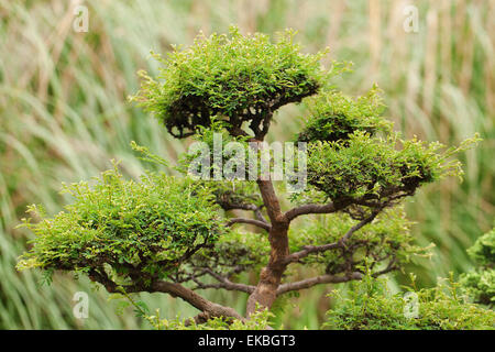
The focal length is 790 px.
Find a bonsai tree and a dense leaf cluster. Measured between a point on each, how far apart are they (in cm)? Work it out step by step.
Bonsai tree: pixel (275, 216), depth ≈ 126.8 cm
Dense leaf cluster: pixel (343, 116), depth ≈ 123.5 cm
Offset across the image ≈ 19.0 cm
Depth offset = 126.8 - 123.5 = 3.3 cm
Distance = √(offset across the image² + depth offset²) = √(19.0² + 3.3²) = 19.3 cm
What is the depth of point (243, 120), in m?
1.251
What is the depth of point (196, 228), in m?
1.157
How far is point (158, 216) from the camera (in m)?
1.154
